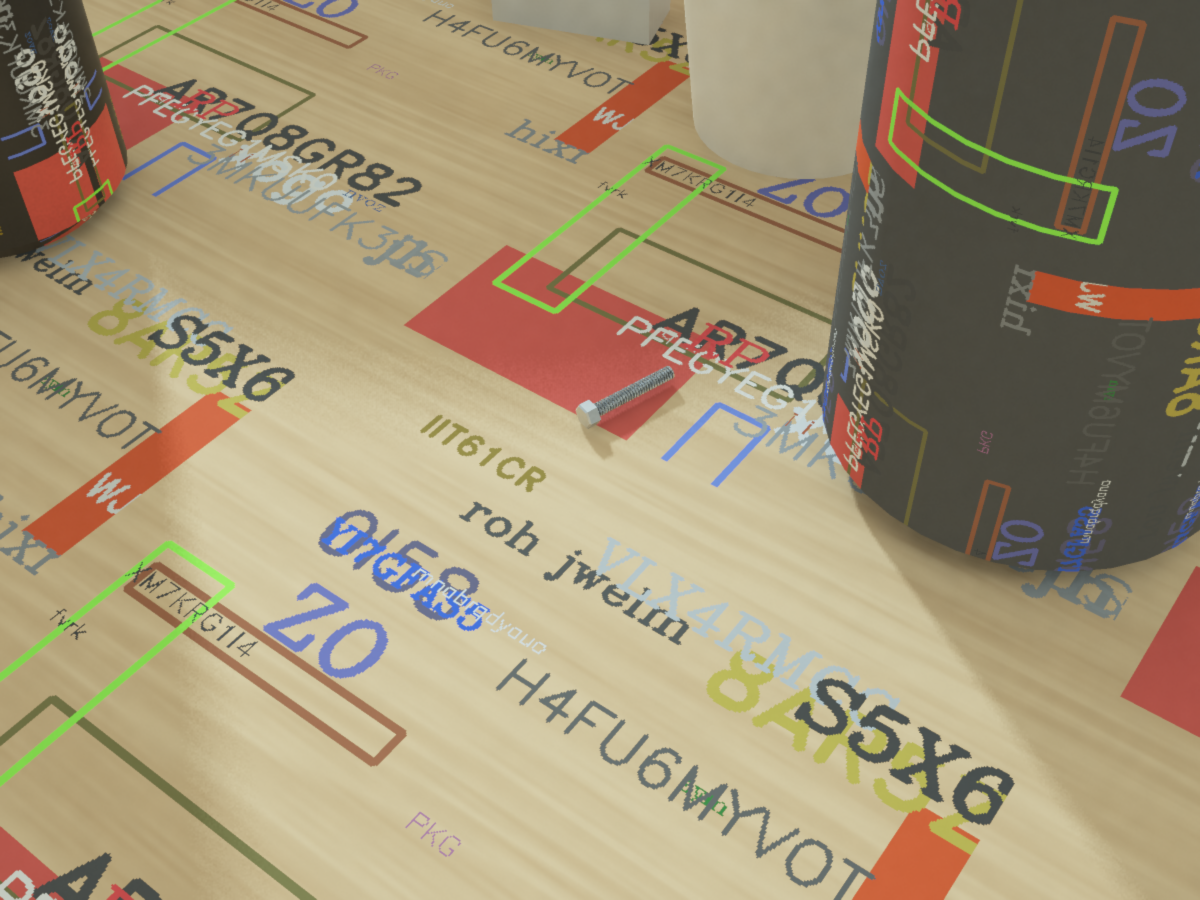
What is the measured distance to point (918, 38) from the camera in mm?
197

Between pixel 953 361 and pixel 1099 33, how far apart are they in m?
0.060

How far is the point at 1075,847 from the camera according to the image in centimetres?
21.4

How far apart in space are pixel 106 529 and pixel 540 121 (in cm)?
15.7

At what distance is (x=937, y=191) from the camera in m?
0.206

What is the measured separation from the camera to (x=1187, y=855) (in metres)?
0.212

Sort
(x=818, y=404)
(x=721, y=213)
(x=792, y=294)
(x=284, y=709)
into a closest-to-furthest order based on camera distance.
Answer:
(x=284, y=709) < (x=818, y=404) < (x=792, y=294) < (x=721, y=213)

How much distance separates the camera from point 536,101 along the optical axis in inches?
14.30

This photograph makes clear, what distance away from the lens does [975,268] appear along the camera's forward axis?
0.208 m

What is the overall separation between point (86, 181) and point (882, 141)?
0.189 m

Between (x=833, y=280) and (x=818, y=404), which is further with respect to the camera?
(x=833, y=280)

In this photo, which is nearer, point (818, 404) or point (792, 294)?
point (818, 404)

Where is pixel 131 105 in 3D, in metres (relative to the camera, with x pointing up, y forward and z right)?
(0.090, 0.364, -0.122)

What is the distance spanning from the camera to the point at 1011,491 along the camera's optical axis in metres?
0.233

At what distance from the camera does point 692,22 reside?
0.326 meters

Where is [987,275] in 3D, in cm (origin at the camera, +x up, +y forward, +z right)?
(2.6, 20.7, 5.8)

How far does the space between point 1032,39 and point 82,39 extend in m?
0.214

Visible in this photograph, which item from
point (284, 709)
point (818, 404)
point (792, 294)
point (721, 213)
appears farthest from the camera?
point (721, 213)

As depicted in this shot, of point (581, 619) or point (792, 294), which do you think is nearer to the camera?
point (581, 619)

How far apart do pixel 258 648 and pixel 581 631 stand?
0.184 ft

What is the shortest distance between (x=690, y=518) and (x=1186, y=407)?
0.089 metres

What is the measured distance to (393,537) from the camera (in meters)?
0.259

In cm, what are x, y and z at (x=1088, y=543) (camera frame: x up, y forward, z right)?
(-1.6, 23.8, 8.3)
